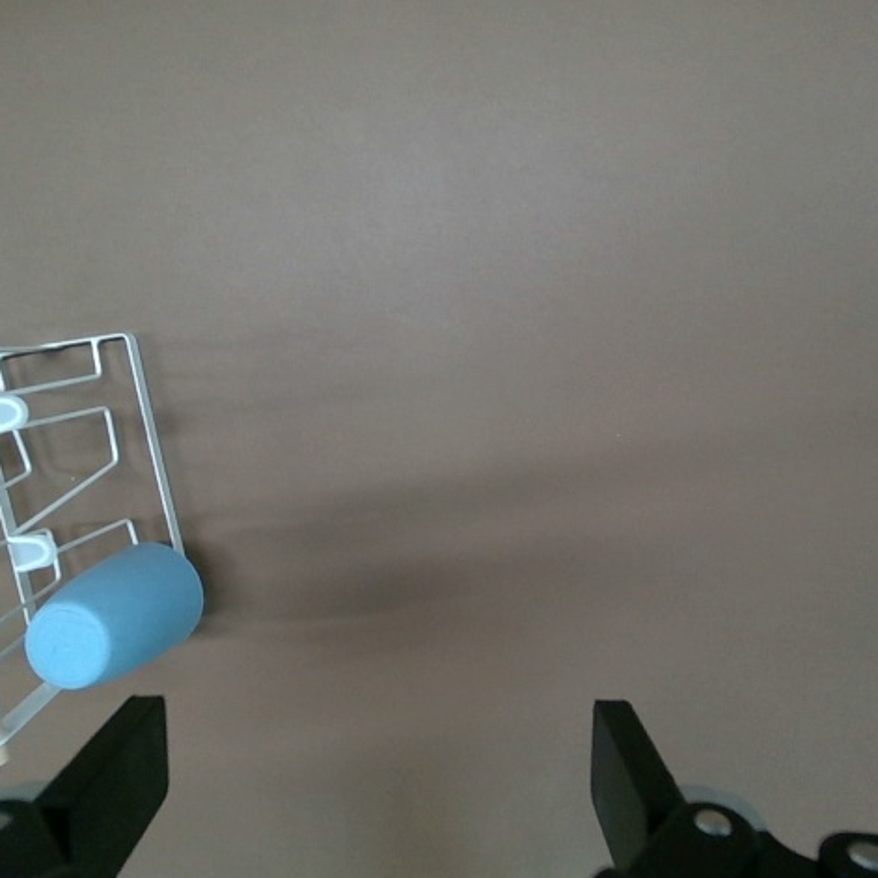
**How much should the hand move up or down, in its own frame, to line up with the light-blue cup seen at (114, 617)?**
Move the gripper 2.6 in down.

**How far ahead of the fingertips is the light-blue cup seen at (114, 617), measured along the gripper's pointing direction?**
The light-blue cup seen at (114, 617): 10.0 in.

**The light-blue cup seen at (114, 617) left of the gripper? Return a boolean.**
True

